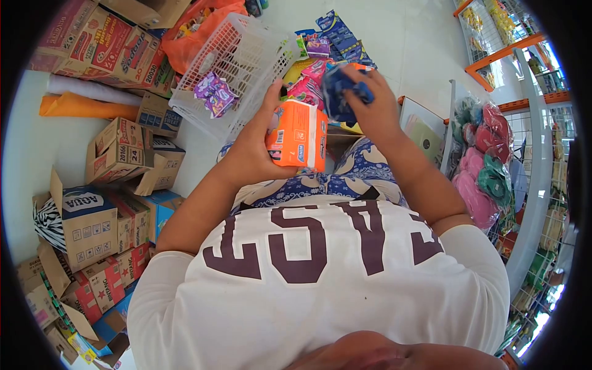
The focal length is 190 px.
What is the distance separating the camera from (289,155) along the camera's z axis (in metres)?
0.24

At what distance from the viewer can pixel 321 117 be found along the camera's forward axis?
0.27 meters

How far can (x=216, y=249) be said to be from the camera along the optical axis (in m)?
0.17

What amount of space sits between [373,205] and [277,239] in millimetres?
126

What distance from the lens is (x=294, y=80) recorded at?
2.351ft

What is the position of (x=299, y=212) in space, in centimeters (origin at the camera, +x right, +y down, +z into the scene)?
(0.7, 3.4, 22.1)

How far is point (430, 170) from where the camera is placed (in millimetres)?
248

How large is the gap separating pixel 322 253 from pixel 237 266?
0.08m

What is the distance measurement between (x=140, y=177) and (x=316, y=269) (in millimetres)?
1016

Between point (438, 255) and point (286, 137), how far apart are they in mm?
227

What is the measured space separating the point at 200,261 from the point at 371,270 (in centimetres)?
16.4

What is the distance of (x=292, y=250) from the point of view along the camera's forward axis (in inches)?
6.53

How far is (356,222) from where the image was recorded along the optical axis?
186mm

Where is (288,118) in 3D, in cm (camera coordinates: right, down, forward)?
(-0.6, -8.5, 23.9)

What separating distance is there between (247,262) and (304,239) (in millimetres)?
56

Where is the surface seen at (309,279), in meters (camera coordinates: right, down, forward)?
(0.014, 0.085, 0.153)

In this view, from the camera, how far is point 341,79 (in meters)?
0.25

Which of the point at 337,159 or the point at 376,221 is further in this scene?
the point at 337,159

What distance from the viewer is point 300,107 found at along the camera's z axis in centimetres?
24.4
